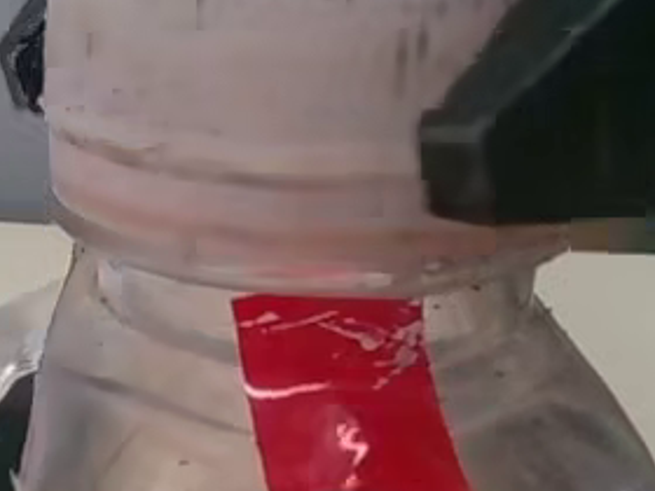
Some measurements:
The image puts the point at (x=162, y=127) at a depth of 5.7 cm.
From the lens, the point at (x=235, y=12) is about 5.5 cm away.
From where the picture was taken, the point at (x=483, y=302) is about 6.3 cm away.
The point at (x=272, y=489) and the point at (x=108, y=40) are 3.0 cm apart.
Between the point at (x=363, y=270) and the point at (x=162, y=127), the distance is 1.5 cm.
